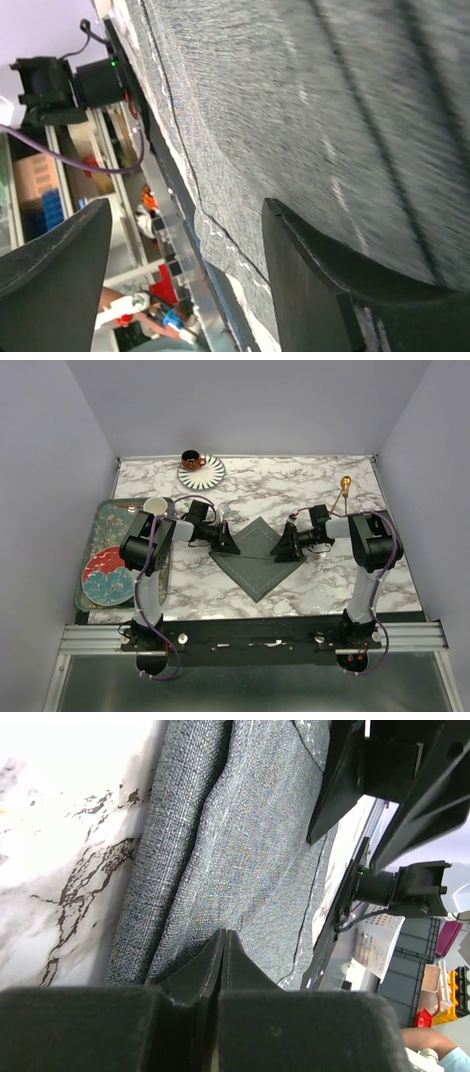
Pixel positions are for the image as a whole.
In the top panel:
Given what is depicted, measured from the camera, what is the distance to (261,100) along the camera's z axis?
0.442 feet

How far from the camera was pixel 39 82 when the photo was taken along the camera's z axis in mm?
508

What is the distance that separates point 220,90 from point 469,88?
12.3cm

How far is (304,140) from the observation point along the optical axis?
0.115 metres

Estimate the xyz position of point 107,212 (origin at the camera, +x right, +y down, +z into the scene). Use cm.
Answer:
(-4.3, 1.2, 13.9)

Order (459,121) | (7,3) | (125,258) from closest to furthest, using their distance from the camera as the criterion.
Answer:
(459,121)
(7,3)
(125,258)

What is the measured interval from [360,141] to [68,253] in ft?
0.236

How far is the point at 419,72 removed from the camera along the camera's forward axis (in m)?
0.067

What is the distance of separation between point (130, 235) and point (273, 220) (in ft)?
7.621

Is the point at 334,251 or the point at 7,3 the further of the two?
the point at 7,3

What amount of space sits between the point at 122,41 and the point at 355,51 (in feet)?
1.589

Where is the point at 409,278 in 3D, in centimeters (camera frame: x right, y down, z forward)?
(3.2, 1.9, 8.1)

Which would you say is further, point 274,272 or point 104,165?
point 104,165

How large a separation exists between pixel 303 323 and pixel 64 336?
5.5cm

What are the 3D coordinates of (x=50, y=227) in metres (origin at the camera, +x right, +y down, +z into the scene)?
(-1.094, 0.306, 2.436)

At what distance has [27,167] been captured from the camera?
8.653ft

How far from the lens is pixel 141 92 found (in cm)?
51.0

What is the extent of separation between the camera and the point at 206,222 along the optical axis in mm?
290

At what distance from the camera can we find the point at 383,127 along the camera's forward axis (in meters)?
0.080

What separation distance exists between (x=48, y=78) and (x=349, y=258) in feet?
1.693

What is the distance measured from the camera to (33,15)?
731 mm

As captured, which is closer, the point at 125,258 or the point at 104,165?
the point at 125,258

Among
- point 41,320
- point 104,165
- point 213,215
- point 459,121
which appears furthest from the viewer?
point 104,165
